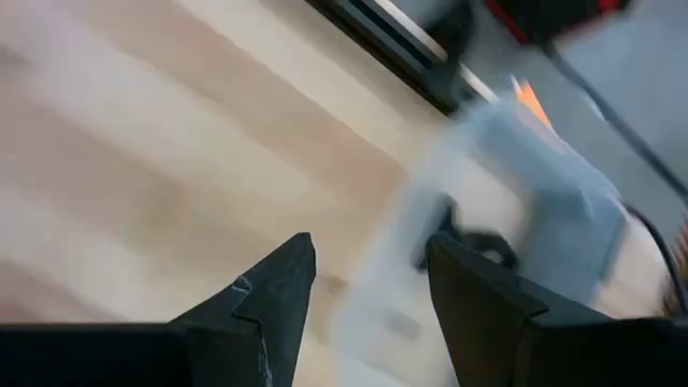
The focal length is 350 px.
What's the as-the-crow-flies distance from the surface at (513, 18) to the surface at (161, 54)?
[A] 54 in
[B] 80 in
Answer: A
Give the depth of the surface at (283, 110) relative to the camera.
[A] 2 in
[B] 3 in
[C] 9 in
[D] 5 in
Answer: C
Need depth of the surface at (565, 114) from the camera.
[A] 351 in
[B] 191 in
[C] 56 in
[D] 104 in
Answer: C
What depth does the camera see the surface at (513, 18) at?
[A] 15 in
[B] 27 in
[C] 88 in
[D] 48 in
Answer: D
